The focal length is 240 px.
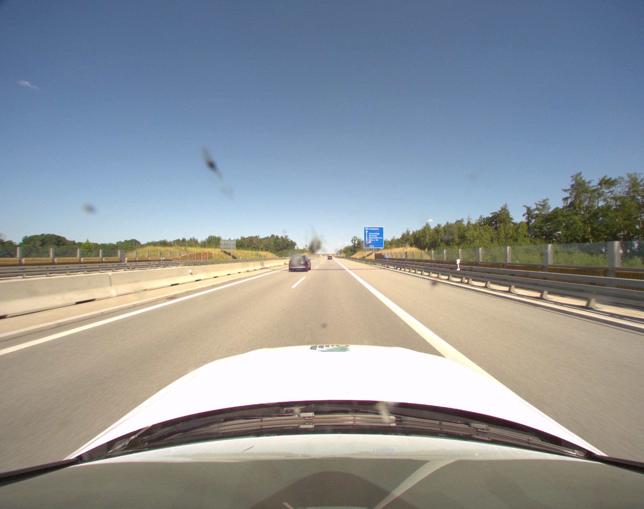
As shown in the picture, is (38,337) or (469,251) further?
(469,251)

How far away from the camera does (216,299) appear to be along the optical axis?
28.3 ft

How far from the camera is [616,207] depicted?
196ft

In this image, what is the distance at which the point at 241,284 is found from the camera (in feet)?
43.7

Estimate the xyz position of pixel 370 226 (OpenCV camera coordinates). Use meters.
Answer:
(11.79, -6.89, 64.20)

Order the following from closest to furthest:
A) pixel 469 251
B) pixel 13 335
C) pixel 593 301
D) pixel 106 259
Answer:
pixel 13 335, pixel 593 301, pixel 106 259, pixel 469 251

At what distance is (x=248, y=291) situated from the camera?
34.6ft

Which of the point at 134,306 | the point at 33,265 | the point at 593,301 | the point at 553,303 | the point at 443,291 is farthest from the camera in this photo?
the point at 33,265

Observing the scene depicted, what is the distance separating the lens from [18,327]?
494 cm

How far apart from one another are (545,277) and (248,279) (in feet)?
47.5

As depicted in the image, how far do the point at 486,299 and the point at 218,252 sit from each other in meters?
57.3

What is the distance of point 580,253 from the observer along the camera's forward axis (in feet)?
158

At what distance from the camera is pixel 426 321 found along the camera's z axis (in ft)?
17.9

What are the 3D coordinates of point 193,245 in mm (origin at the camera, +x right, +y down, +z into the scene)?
(-32317, -1788, 58522)

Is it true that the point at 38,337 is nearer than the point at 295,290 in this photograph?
Yes

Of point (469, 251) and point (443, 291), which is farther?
point (469, 251)

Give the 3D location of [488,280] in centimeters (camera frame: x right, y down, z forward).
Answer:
(656, 110, 974)

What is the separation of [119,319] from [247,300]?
339 cm

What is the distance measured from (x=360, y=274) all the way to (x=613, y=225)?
81815 mm

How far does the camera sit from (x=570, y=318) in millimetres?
5518

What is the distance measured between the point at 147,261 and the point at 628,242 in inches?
4105

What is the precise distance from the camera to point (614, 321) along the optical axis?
16.4ft

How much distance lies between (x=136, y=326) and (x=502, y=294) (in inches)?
424
